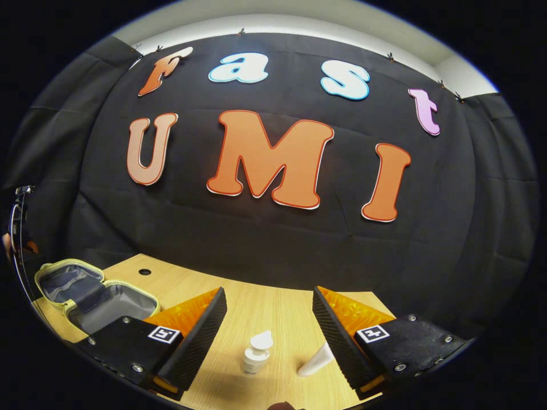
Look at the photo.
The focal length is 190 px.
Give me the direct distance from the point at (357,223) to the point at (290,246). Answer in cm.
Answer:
24 cm
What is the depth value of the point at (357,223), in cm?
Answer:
57 cm
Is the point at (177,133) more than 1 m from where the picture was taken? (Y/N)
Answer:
N
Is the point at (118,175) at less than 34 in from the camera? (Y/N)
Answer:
Y
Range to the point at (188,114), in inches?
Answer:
20 in
